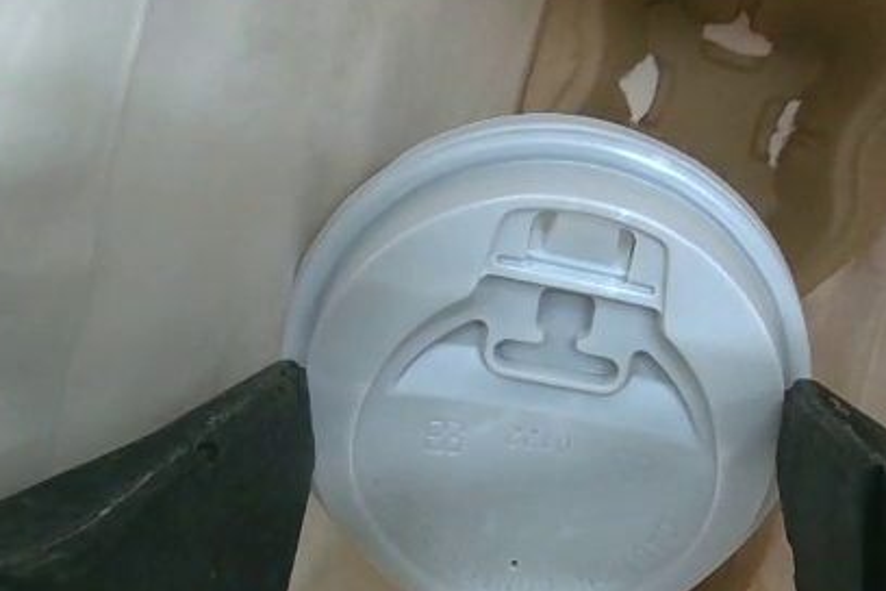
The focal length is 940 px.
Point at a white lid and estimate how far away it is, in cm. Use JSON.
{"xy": [548, 335], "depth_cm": 14.2}
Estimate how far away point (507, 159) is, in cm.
13.8
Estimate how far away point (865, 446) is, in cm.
10.8
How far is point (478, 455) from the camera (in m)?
0.148
